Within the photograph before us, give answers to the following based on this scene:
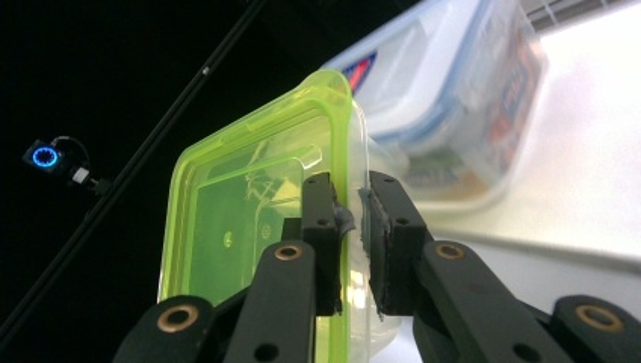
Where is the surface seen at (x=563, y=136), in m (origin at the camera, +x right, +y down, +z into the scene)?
(0.120, -0.022, 0.161)

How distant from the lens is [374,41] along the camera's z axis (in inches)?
9.64

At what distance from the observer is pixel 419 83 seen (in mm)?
159

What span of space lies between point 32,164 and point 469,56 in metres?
1.21

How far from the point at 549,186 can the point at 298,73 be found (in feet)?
4.25

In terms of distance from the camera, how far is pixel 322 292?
0.08 m

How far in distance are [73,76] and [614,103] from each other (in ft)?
4.09

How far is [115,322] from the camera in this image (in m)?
1.03

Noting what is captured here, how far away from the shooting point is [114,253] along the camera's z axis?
1.03 meters

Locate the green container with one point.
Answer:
(242, 227)

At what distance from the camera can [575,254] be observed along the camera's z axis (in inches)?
5.12

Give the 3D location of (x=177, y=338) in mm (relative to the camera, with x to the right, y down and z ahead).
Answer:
(-23, 26, 53)

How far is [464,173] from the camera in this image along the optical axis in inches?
6.30

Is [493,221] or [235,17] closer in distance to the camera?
[493,221]

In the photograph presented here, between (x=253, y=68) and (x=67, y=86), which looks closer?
(x=67, y=86)

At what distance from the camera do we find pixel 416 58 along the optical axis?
0.581 ft

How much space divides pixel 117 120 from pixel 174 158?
20.6 cm
